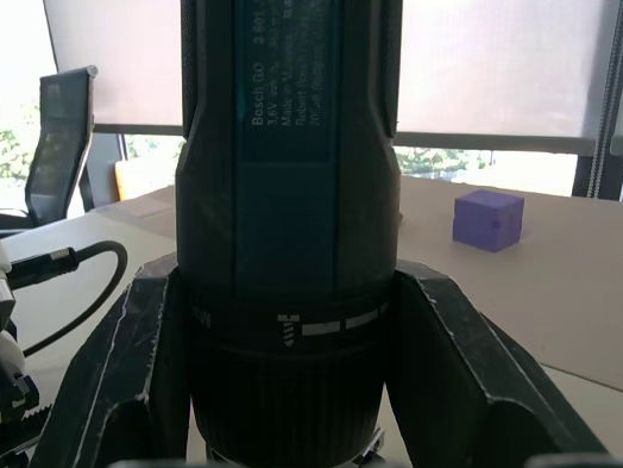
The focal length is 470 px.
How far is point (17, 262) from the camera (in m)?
0.204
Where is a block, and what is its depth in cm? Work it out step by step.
Position in the image: (488, 223)
Opposite edges: (454, 216), (521, 225)
Size in the image = sqrt((521 - 454)^2 + (225 - 216)^2) = 68 px
True size: about 6.9 cm
Depth = focal length * true size / size in the image = 470 * 6.9 / 68 = 47.7 cm
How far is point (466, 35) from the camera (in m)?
0.818
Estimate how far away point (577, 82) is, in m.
0.755
